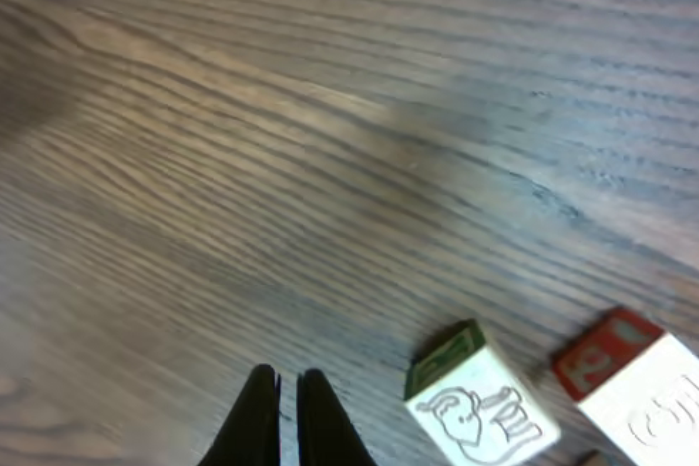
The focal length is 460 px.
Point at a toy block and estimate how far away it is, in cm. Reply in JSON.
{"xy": [511, 423], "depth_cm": 12.3}
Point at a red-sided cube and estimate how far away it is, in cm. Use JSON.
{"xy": [654, 394], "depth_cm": 11.4}
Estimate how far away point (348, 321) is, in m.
0.164
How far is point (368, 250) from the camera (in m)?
0.161
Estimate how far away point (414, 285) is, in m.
0.158
